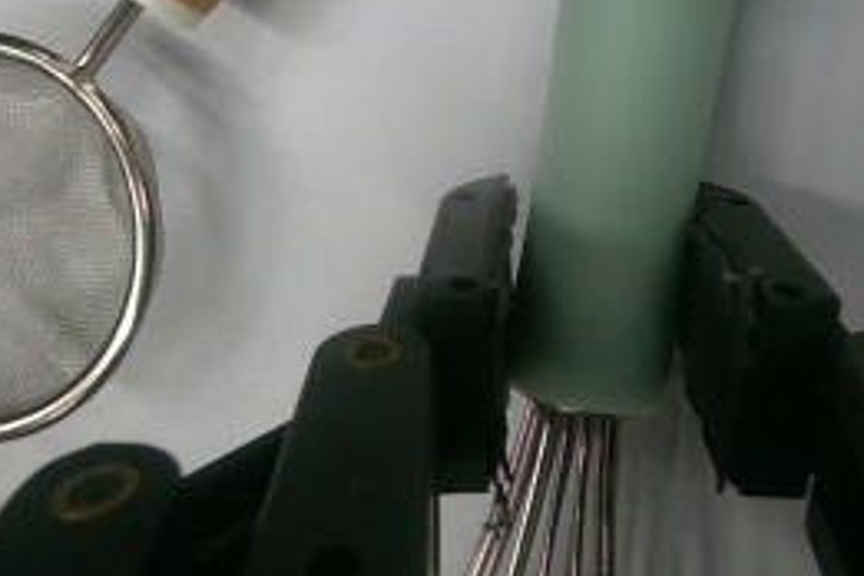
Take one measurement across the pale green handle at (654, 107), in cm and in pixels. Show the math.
Physical size ≈ 1.9 cm
Opposite edges: (551, 91), (711, 116)
Size in the image = √((711 - 551)² + (116 - 91)²) = 162 px
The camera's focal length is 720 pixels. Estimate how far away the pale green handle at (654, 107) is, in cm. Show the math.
Distance = focal length × physical size / size in the image = 720 × 1.9 / 162 = 8.4 cm
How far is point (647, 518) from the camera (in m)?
0.108
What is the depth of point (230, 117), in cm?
13.8
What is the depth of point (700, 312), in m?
0.086
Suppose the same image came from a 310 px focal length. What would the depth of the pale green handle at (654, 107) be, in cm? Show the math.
Distance = focal length × physical size / size in the image = 310 × 1.9 / 162 = 3.6 cm
